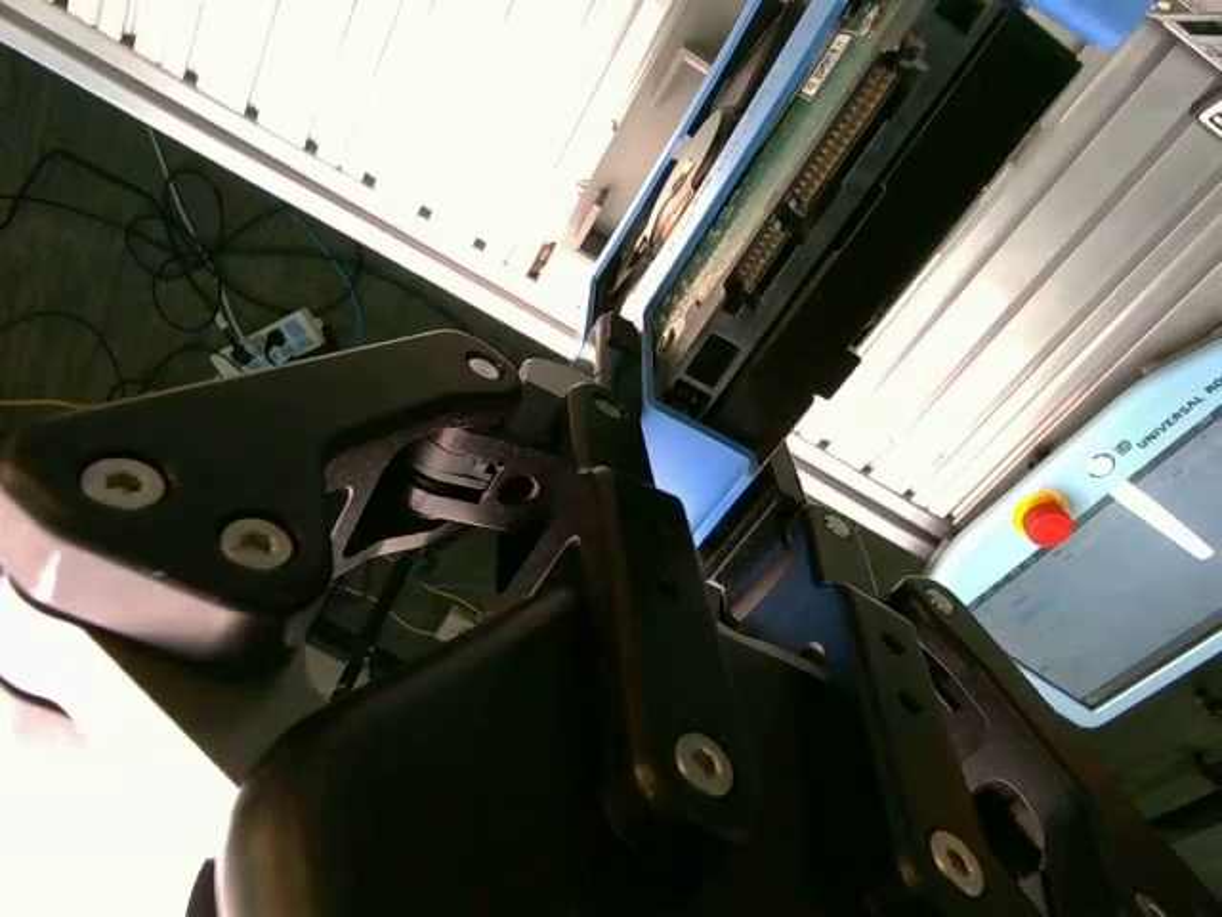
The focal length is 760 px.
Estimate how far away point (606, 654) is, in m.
0.078
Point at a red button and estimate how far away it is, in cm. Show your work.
Location: (1045, 524)
Opposite edges: (1028, 534), (1069, 514)
Apparent size = sqrt((1069 - 1028)^2 + (534 - 514)^2) = 46 px
Physical size: about 2.9 cm
Distance from the camera = focal length * physical size / apparent size = 760 * 2.9 / 46 = 47.9 cm
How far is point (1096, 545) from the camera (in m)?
0.536
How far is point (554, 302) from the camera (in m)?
0.514
